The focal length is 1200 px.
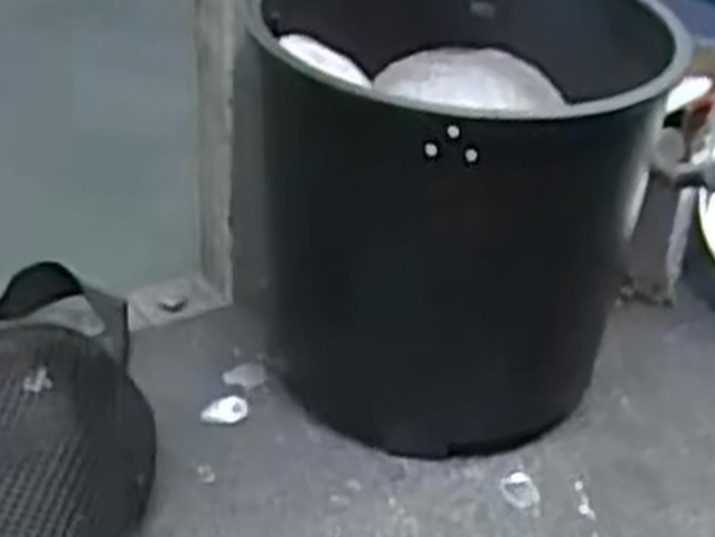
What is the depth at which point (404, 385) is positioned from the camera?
0.578m

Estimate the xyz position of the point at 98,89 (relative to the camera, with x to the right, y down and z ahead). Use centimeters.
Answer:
(-21.9, -15.1, 104.5)

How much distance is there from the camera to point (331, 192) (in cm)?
51.3

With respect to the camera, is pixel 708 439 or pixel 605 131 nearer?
pixel 605 131

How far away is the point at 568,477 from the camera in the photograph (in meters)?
0.536

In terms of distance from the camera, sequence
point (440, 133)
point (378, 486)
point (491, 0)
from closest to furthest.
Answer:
point (440, 133) < point (378, 486) < point (491, 0)

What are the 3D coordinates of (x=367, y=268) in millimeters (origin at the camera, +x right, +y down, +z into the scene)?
(4, 0, 519)

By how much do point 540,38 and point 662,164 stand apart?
9.0 centimetres

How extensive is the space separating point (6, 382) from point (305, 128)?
0.157m

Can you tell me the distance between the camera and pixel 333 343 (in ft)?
1.854

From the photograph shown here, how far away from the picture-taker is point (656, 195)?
2.054 feet

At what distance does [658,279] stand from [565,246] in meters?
0.171

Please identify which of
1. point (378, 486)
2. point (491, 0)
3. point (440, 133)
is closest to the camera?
point (440, 133)

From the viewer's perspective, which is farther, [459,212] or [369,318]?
[369,318]

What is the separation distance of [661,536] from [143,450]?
225 millimetres

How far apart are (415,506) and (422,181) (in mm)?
150

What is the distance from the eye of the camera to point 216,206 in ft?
2.140

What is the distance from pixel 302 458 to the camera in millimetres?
544

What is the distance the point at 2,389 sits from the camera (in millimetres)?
478

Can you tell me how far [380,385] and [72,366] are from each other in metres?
0.148

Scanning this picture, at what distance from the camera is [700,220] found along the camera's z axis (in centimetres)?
65.4

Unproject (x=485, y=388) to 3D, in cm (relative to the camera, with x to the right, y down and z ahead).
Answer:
(6.3, 5.9, 58.5)
